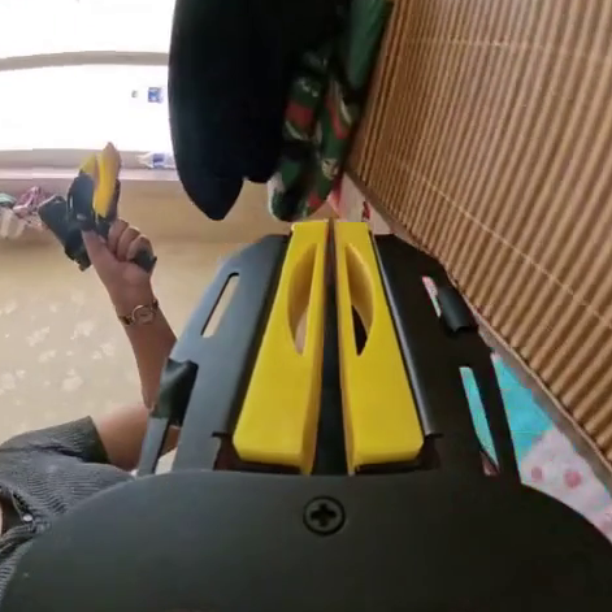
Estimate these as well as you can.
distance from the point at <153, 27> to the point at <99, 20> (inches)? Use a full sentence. Going straight from the point at <153, 27> to the point at <99, 20> covers 10.3 inches.
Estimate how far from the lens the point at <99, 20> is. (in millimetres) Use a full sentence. From the viewpoint of this photo, the point at <99, 20> is 1119 millimetres away.
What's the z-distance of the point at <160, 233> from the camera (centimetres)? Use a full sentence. The range from the camera to the point at <160, 233> is 168.0 centimetres.
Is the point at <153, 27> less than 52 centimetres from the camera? No.
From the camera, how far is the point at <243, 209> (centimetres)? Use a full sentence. The depth of the point at <243, 209> is 170.3 centimetres.
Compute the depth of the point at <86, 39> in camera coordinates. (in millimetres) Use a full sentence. The point at <86, 39> sits 1159 millimetres from the camera.
